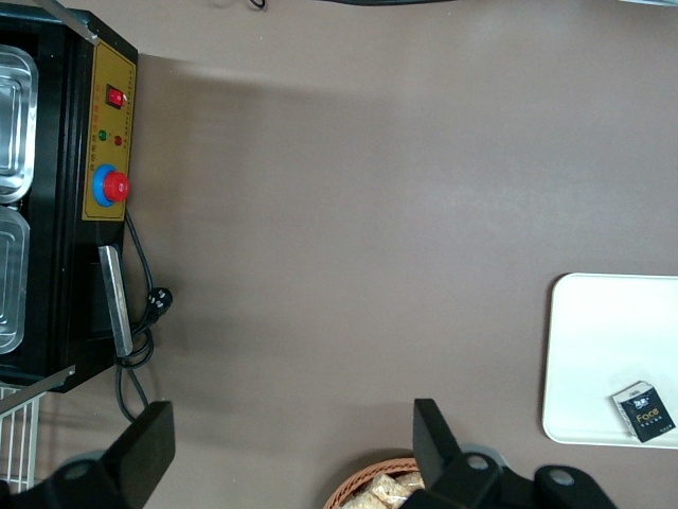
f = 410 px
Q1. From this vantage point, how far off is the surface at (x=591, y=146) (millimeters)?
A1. I'd estimate 583 mm.

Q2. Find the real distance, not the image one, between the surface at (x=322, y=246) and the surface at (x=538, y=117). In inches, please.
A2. Best guess: 14.1 in.

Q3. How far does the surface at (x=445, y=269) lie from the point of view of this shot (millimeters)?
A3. I'd estimate 597 mm.

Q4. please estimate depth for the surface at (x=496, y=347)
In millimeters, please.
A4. About 605 mm from the camera.

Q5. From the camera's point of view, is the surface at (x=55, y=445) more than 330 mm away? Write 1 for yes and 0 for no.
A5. 1

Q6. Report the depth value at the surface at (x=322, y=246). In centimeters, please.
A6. That's 59.8 cm.

